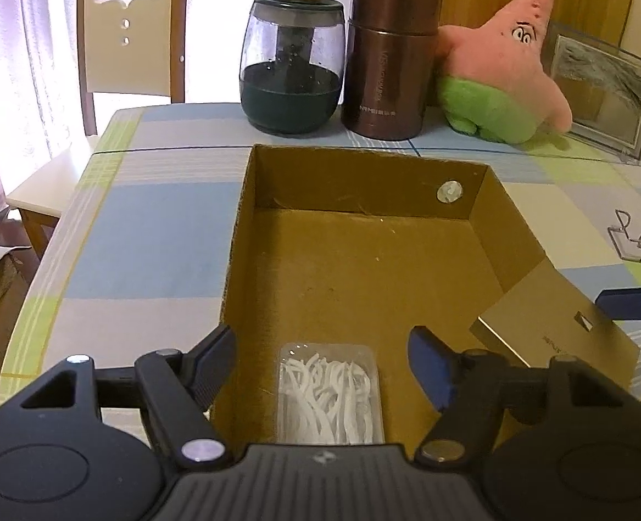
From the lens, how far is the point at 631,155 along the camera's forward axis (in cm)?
53.1

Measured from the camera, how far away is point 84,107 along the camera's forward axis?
108.2cm

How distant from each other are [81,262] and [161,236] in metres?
0.074

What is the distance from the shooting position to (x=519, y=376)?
8.7 cm

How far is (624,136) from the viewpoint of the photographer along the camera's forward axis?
525mm

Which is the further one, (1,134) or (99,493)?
(1,134)

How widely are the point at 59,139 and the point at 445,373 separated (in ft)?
5.209

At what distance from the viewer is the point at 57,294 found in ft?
0.885

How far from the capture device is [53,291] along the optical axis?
271 millimetres

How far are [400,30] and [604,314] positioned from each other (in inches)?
14.53

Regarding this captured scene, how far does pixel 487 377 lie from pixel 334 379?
0.142m

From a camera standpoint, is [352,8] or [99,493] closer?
[99,493]

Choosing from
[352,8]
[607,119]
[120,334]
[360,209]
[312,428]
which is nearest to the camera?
[312,428]

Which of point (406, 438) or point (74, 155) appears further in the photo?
point (74, 155)

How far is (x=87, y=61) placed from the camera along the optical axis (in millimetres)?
976

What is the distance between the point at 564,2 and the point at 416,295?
0.570 meters

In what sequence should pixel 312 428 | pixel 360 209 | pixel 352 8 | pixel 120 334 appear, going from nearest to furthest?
pixel 312 428 → pixel 120 334 → pixel 360 209 → pixel 352 8

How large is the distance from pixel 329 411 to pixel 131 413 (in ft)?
0.375

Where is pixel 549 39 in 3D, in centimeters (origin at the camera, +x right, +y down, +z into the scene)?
(36.6, -34.5, 50.8)

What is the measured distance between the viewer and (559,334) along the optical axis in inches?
6.92

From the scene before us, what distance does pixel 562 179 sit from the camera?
46.2 centimetres

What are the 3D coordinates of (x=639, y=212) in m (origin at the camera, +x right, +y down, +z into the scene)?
(0.428, -0.056, 0.427)

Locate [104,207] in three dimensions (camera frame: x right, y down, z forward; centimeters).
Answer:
(-20.5, -4.8, 34.8)
